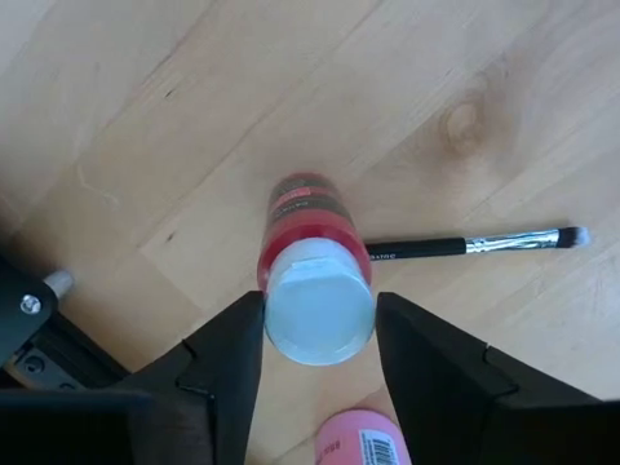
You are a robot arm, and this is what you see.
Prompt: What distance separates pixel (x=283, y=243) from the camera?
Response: about 114 millimeters

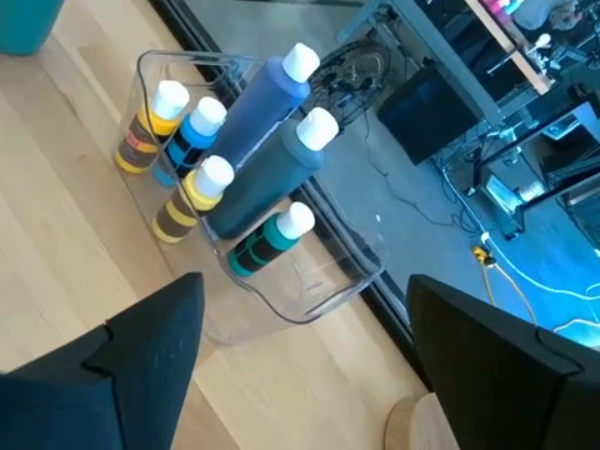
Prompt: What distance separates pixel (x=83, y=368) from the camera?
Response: about 57 millimeters

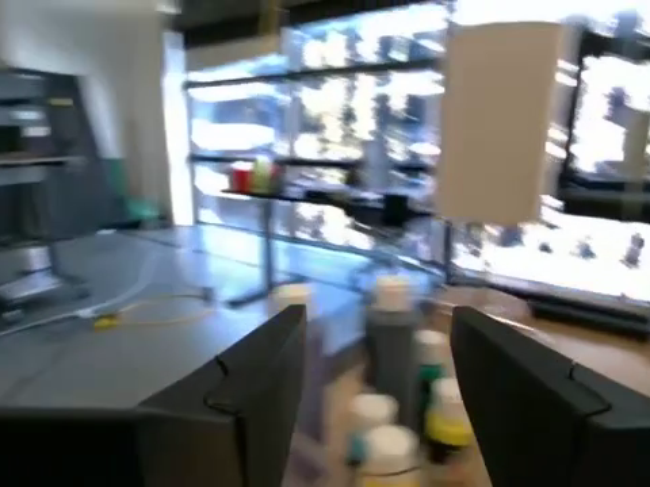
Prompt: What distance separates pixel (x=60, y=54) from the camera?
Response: about 3853 millimeters

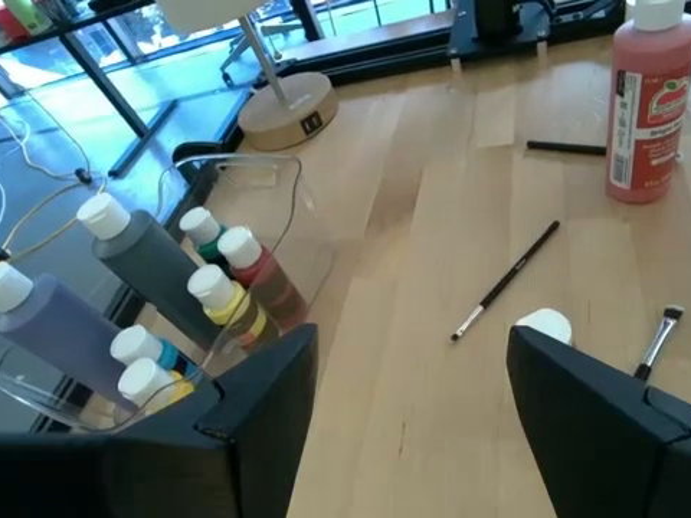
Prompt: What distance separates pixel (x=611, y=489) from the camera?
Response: about 66 millimeters

